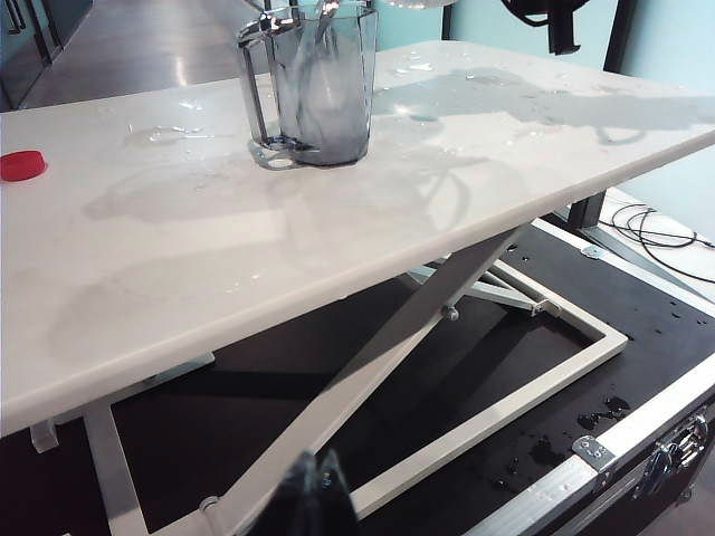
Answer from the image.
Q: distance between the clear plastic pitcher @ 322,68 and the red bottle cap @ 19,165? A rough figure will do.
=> ~10 inches
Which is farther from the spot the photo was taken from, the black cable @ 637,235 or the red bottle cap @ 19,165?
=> the black cable
